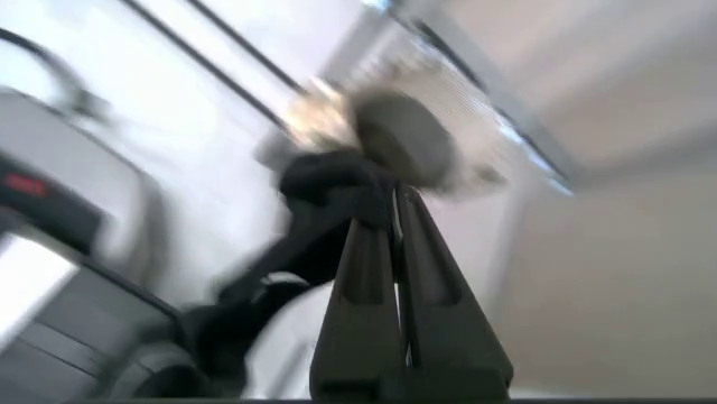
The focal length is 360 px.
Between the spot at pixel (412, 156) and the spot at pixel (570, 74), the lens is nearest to the spot at pixel (412, 156).
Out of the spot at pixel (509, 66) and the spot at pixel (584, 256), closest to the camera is the spot at pixel (584, 256).
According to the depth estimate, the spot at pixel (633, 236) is one hundred twelve centimetres from the camera.
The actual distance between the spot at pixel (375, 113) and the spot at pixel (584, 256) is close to eighty-five centimetres.
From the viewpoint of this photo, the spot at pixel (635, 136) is one hundred forty-five centimetres away.
